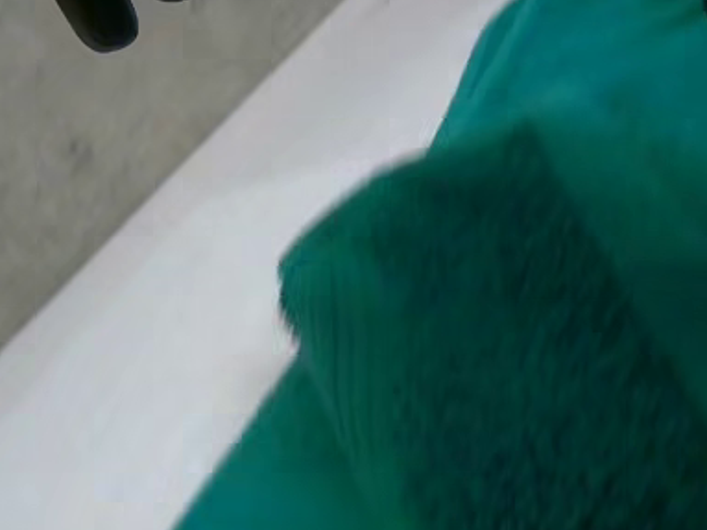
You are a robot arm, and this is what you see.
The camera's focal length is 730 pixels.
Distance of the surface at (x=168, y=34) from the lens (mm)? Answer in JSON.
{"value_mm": 690}
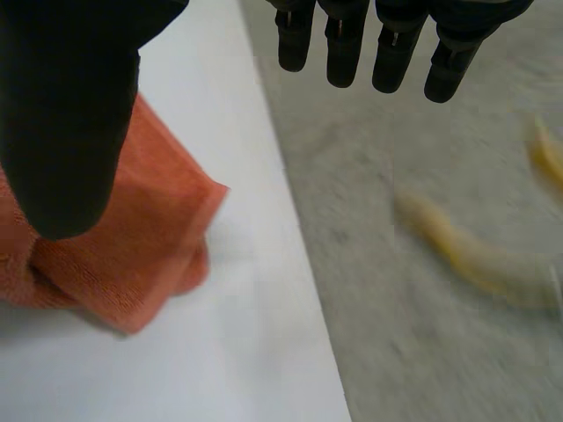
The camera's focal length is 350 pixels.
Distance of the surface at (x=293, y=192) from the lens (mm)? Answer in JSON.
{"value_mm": 665}
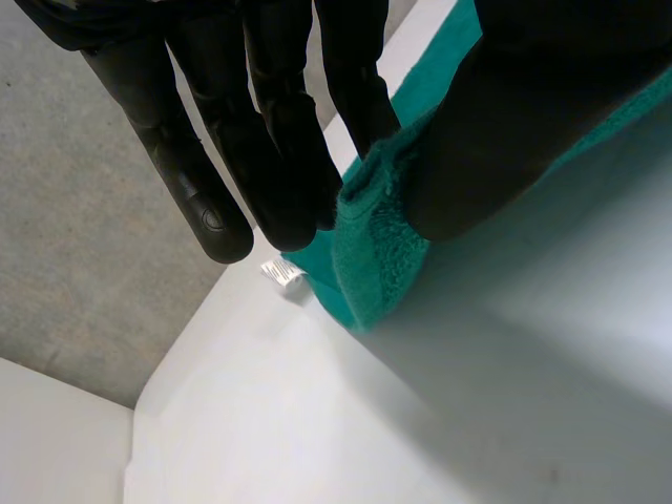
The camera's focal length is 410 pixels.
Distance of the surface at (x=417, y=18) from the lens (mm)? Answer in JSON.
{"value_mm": 680}
